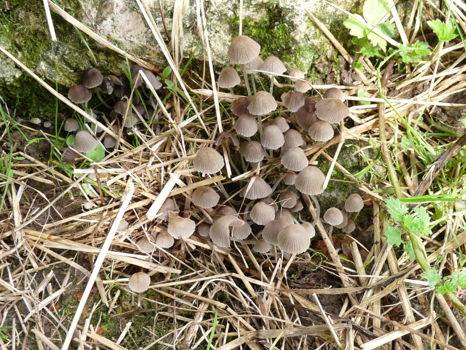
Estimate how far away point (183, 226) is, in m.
0.31
